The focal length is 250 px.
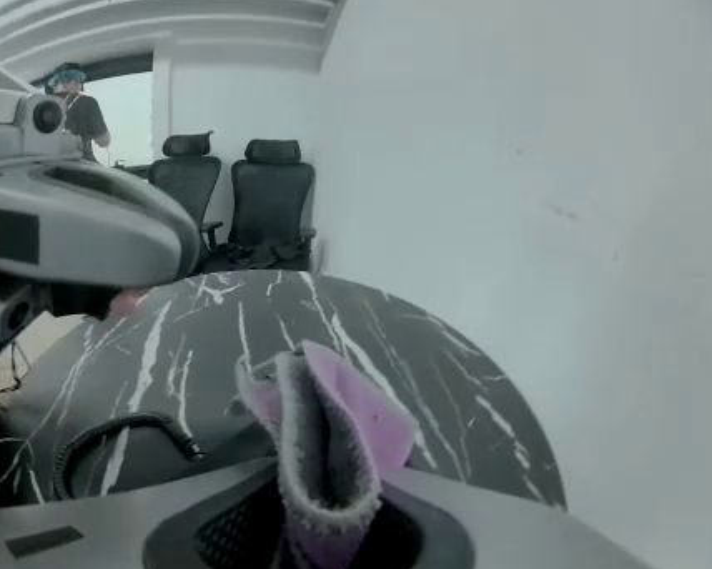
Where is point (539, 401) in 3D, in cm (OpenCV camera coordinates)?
(34.3, 19.4, 38.3)

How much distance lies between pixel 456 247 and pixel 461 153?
0.727 ft

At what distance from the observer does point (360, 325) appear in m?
0.460

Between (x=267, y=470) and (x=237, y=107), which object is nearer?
(x=267, y=470)

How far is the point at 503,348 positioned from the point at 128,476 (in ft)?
2.022

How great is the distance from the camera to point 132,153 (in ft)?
4.582

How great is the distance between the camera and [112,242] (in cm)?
6.0

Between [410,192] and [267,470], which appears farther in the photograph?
[410,192]

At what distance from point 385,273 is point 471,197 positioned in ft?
1.344

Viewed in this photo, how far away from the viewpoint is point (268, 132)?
148.2 centimetres

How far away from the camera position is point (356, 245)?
1.107m

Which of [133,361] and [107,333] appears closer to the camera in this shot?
[133,361]

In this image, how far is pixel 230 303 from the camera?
1.435 ft

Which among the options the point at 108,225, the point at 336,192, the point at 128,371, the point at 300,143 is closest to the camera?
the point at 108,225

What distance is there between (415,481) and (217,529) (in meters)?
0.064

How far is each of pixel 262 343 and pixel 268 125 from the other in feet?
5.347

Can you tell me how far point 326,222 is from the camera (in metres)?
1.456

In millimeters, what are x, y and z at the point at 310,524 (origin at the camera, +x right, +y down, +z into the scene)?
(-11, 71, 53)

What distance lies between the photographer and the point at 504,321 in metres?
0.476

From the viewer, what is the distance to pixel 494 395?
366 millimetres

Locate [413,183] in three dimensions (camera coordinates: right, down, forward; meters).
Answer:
(0.172, -0.299, 0.749)

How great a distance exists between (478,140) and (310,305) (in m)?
0.517

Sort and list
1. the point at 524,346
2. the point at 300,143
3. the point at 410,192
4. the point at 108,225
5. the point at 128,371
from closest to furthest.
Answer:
the point at 108,225
the point at 128,371
the point at 524,346
the point at 410,192
the point at 300,143
